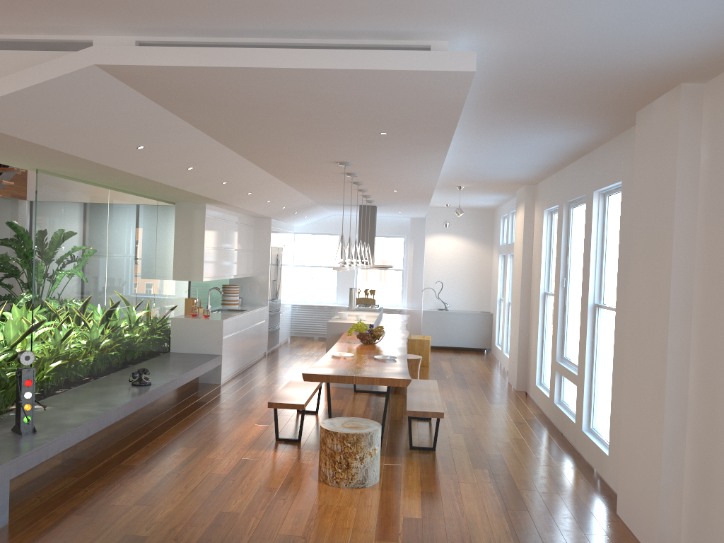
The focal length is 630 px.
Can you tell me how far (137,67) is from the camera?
9.86 feet

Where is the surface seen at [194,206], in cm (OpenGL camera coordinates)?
(-212, 82, -790)

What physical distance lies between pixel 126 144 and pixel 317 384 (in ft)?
9.92

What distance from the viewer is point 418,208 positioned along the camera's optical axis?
34.3ft

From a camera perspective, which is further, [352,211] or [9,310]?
[352,211]

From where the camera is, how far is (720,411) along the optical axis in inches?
124

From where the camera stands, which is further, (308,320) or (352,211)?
(308,320)

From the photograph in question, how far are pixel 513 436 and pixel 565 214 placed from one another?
2.37 metres

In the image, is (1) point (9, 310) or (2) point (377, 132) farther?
(1) point (9, 310)

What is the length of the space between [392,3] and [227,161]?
3.35 m

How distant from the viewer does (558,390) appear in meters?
6.66

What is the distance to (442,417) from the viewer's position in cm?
529

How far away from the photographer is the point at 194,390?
24.6 feet

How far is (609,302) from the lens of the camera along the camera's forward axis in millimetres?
5338

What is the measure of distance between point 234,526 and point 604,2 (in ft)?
11.2

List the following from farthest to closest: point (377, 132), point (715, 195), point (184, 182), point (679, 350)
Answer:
point (184, 182) > point (377, 132) > point (679, 350) > point (715, 195)

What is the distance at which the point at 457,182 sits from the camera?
8.25m

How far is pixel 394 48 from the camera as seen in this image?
3.05 metres

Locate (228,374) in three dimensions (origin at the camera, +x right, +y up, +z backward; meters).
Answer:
(-1.75, -1.35, -8.20)

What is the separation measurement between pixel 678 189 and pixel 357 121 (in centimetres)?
193

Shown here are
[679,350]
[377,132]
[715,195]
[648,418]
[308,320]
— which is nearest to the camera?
[715,195]

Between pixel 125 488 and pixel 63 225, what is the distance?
2.38m

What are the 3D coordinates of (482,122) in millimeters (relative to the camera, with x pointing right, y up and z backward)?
(901, 1112, -4684)
